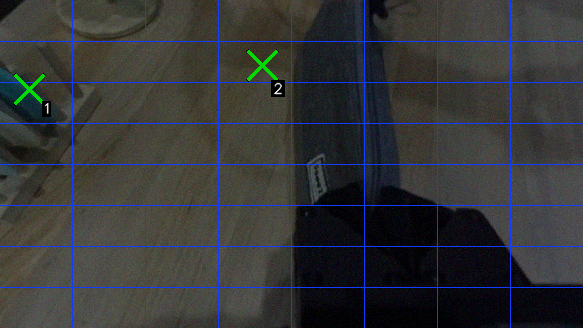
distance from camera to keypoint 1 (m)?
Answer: 0.215 meters.
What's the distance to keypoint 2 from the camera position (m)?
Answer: 0.348 meters.
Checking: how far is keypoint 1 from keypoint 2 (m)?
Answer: 0.202 meters.
